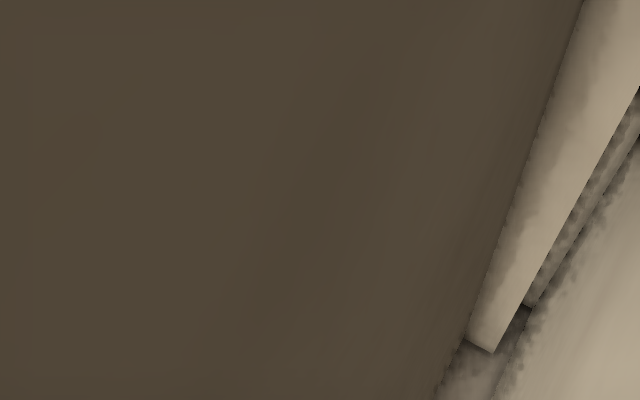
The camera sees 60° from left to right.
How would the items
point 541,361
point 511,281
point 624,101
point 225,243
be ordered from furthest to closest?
1. point 511,281
2. point 541,361
3. point 624,101
4. point 225,243

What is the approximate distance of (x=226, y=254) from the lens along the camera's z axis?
150 millimetres

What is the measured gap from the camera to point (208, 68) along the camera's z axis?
0.363ft

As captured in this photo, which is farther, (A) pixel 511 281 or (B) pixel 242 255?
(A) pixel 511 281

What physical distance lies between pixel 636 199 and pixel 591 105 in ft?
0.577

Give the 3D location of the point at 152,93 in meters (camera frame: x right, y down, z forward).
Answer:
(-0.030, -0.019, 0.100)

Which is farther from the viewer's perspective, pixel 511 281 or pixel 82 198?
pixel 511 281

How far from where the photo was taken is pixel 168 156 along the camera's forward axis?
11.2cm

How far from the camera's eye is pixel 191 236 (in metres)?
0.131

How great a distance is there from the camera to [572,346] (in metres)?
0.609

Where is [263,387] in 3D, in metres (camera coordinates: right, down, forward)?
(-0.023, 0.076, 0.226)

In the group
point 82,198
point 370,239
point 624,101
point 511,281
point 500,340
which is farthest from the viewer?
point 500,340

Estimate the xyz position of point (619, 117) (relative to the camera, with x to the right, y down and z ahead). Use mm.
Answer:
(415, -114, 770)

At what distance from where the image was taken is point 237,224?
5.85 inches

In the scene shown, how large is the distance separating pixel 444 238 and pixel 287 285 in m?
0.316

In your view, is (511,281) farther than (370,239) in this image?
Yes

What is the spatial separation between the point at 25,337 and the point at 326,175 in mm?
111

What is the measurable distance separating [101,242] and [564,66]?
77.3 centimetres

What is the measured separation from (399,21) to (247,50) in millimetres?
85

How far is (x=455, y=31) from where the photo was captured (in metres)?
0.250

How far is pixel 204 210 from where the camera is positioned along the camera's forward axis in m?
0.132

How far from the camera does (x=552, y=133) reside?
864mm

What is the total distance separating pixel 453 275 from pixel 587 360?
0.222 meters
